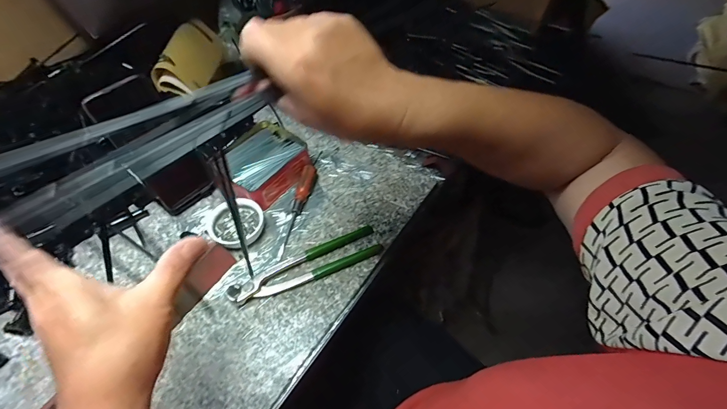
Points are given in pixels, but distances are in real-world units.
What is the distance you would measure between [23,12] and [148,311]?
59.1 cm

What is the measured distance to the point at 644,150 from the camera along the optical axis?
0.950 ft

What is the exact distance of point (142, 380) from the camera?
20.9 centimetres

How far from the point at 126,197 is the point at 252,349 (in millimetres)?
291

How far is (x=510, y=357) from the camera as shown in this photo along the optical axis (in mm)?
828

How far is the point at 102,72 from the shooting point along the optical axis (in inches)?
22.80

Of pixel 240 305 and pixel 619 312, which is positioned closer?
pixel 619 312

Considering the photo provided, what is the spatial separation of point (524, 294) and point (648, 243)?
2.113ft

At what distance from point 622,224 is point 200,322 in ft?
1.45

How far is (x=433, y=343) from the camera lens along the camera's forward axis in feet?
2.09

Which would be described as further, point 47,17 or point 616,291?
point 47,17

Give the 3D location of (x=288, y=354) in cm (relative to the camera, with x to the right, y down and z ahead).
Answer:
(-8.6, 17.2, 40.3)

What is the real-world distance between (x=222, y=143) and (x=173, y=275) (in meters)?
0.37

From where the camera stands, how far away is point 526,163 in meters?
0.33

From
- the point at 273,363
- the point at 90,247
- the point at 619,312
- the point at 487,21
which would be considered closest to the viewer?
the point at 619,312

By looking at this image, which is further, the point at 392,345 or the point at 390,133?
the point at 392,345

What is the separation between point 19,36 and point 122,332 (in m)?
0.59

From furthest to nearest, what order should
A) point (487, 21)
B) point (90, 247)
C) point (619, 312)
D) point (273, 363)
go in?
point (487, 21) → point (90, 247) → point (273, 363) → point (619, 312)

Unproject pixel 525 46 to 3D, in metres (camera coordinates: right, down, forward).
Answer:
(0.273, -0.267, 0.594)

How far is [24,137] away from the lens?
488 millimetres

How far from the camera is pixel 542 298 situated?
0.80 metres

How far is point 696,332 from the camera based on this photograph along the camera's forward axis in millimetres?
187

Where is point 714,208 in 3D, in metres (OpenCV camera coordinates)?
(0.241, 0.003, 0.241)
